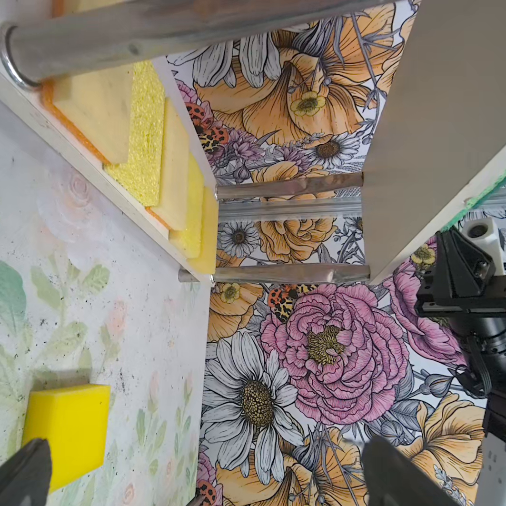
Q: How far should the end effector advance along its axis to be level with the yellow sponge at (x=65, y=413)?
A: 0.13m
Q: How far laterally do the gripper fingers have to travel to be aligned with the yellow sponge at (x=65, y=413)?
A: Left by 0.12m
